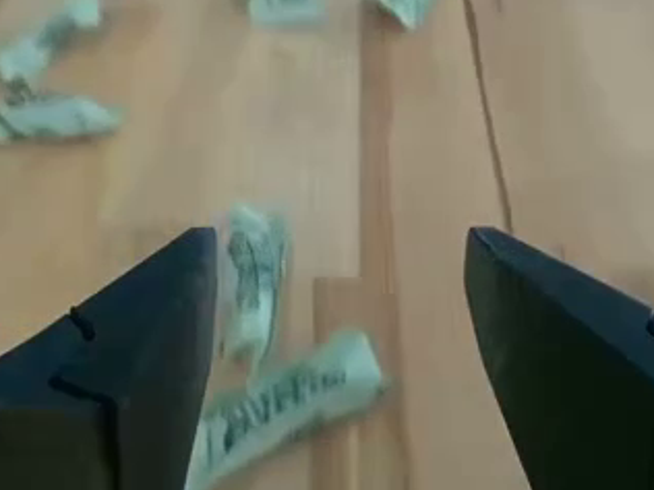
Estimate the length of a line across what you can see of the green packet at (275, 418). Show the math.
True span ≈ 1.7 cm
Opposite edges: (255, 381), (288, 441)
Span in the image = √((288 - 255)² + (441 - 381)²) = 68 px
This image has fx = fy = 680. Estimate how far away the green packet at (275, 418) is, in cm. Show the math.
Distance from the camera = focal length · true span / span in the image = 680 · 1.7 / 68 = 17.0 cm
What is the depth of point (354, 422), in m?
0.167
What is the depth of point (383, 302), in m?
0.189
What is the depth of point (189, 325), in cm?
8.6
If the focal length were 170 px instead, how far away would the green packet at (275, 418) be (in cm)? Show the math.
Distance from the camera = focal length · true span / span in the image = 170 · 1.7 / 68 = 4.2 cm
